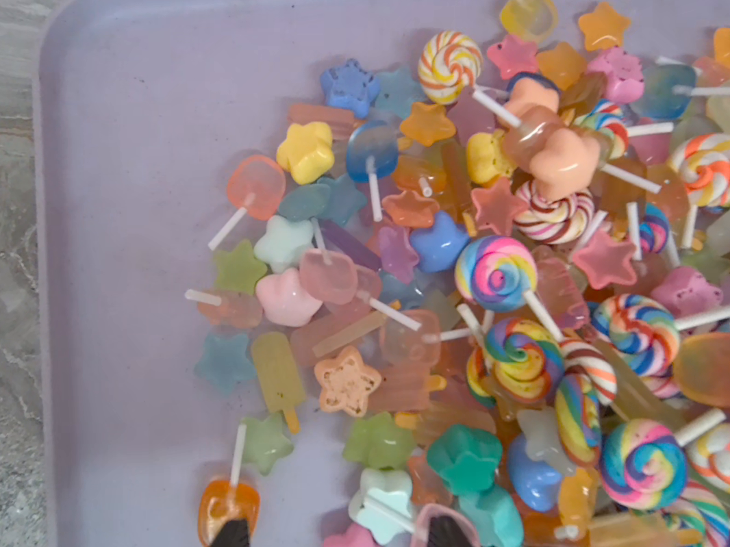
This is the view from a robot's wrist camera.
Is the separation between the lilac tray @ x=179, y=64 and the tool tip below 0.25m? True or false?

True

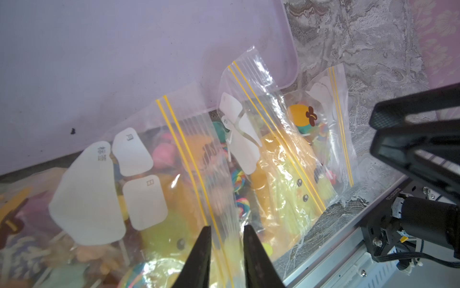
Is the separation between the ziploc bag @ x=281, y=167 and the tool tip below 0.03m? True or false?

False

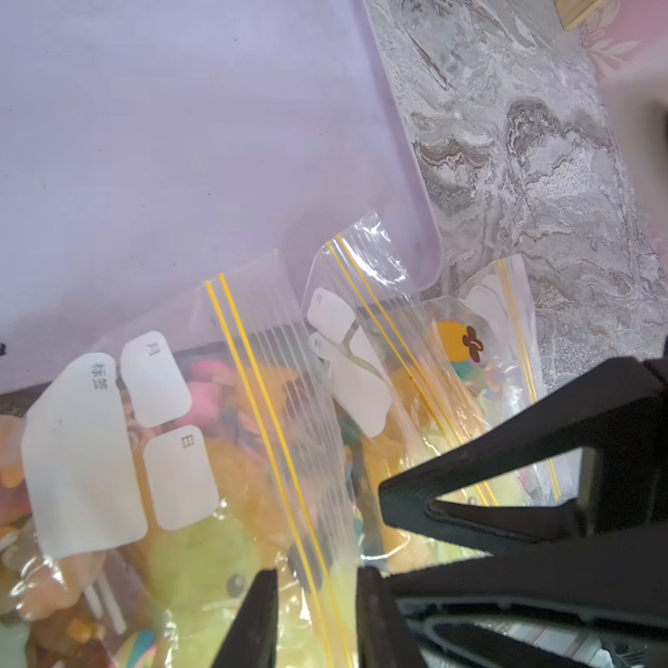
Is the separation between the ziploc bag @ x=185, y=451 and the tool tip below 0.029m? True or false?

False

